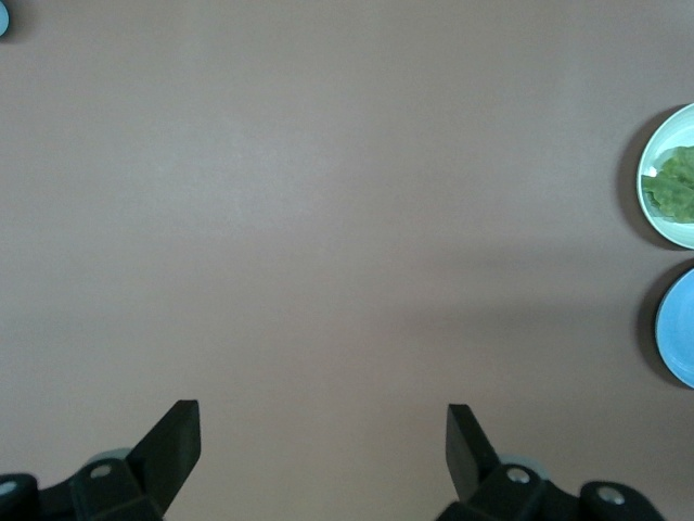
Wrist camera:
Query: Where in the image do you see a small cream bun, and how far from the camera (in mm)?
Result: not visible
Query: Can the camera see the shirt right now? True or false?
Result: false
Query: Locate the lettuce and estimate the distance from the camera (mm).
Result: <675, 183>, 562mm
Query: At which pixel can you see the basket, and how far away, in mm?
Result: can't see any basket
